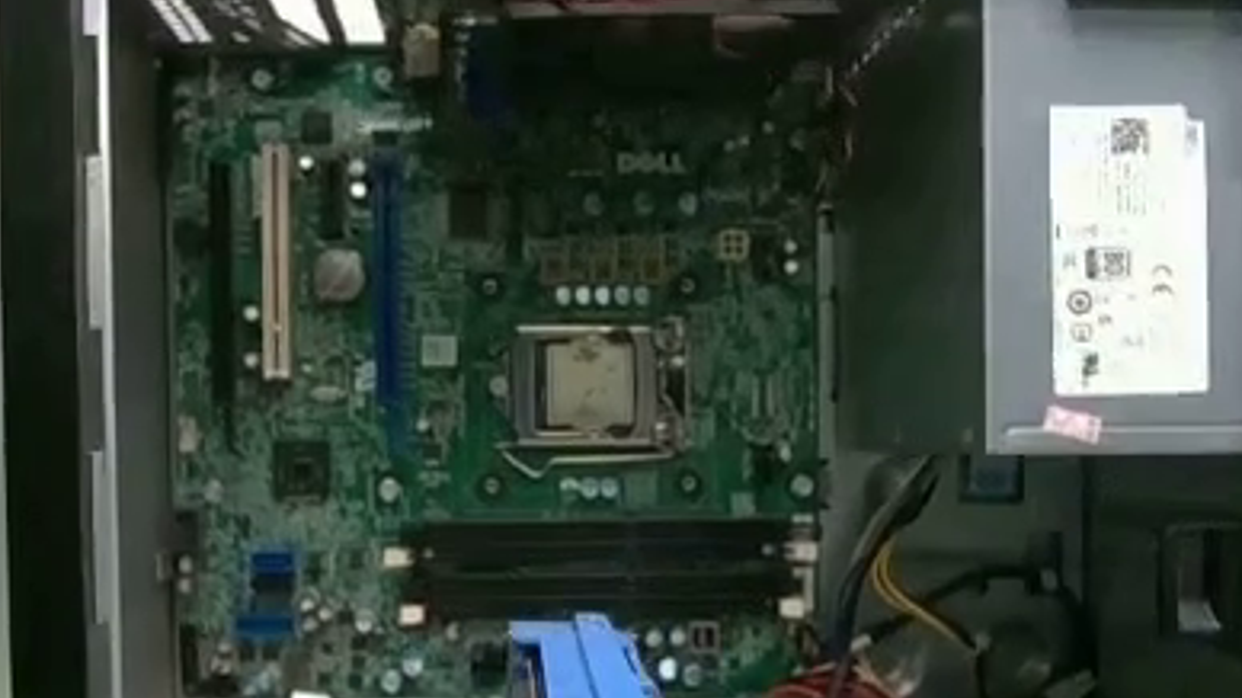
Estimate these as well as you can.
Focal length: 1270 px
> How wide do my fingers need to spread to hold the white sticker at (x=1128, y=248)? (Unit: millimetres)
42mm
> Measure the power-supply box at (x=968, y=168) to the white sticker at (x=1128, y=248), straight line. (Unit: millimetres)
48mm
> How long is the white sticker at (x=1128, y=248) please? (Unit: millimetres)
78mm
